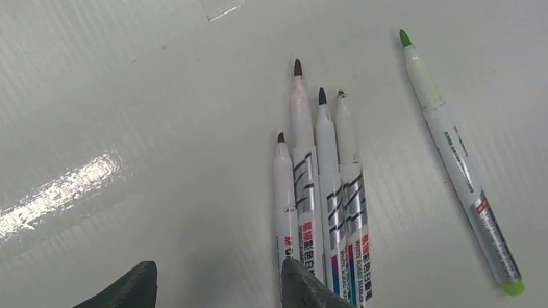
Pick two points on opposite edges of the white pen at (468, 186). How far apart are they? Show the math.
Physical size ≈ 13.4 cm
Edges: (400, 31), (515, 294)
Apparent size = sqrt((515 - 400)^2 + (294 - 31)^2) = 287 px
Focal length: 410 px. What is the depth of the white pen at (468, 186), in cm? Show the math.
Distance = focal length * physical size / apparent size = 410 * 13.4 / 287 = 19.1 cm
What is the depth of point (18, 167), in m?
0.16
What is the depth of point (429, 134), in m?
0.18
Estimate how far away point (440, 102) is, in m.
0.17
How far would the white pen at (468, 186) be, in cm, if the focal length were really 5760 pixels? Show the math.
Distance = focal length * physical size / apparent size = 5760 * 13.4 / 287 = 268.9 cm
